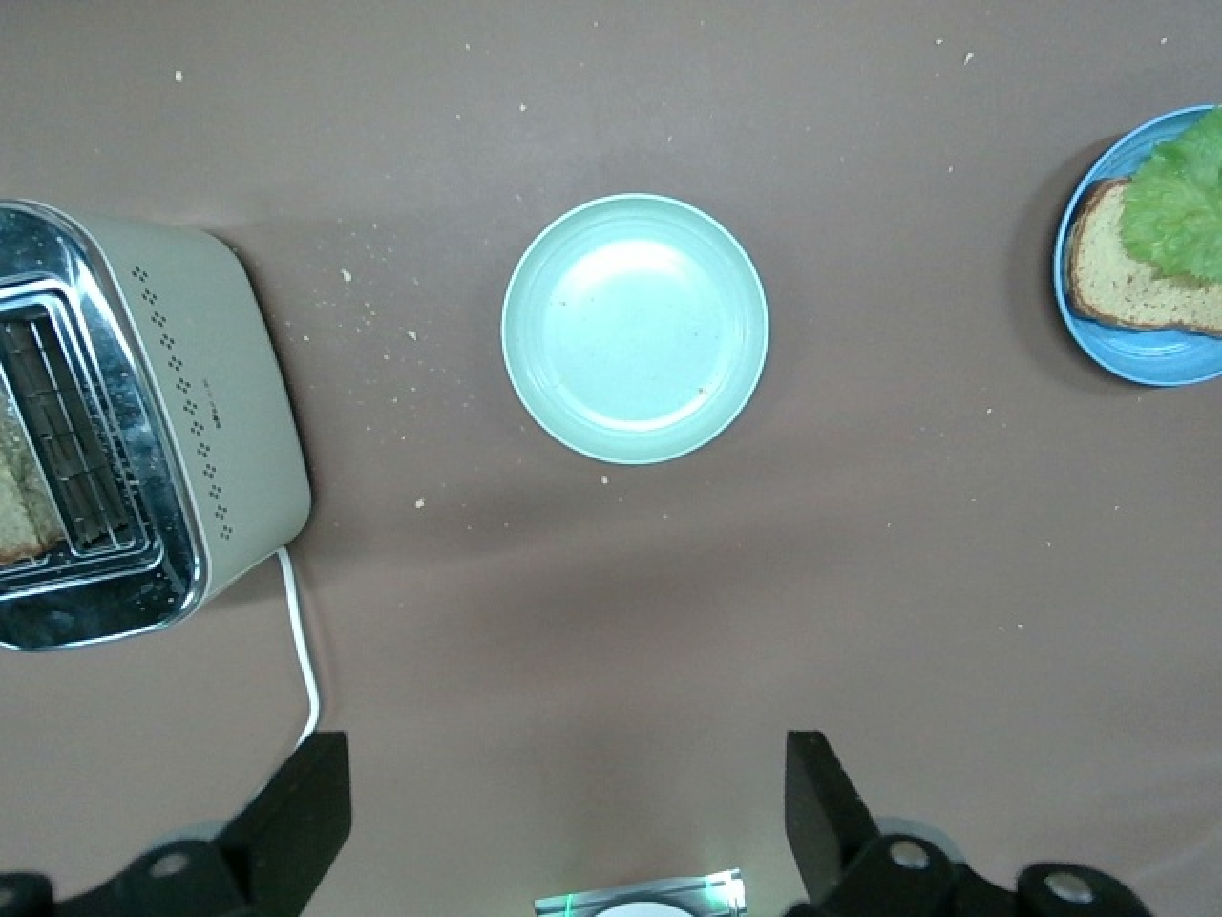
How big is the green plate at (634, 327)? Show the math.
True size ≈ 20.1 cm
Opposite edges: (635, 193), (635, 465)
Apparent size = 465 - 193 = 272 px
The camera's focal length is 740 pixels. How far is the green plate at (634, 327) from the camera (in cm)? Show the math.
Depth = focal length · true size / apparent size = 740 · 20.1 / 272 = 54.7 cm
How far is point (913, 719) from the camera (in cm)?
65.1
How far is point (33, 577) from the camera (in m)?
0.42
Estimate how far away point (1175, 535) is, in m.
0.61
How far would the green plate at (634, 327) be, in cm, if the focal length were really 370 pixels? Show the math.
Depth = focal length · true size / apparent size = 370 · 20.1 / 272 = 27.3 cm
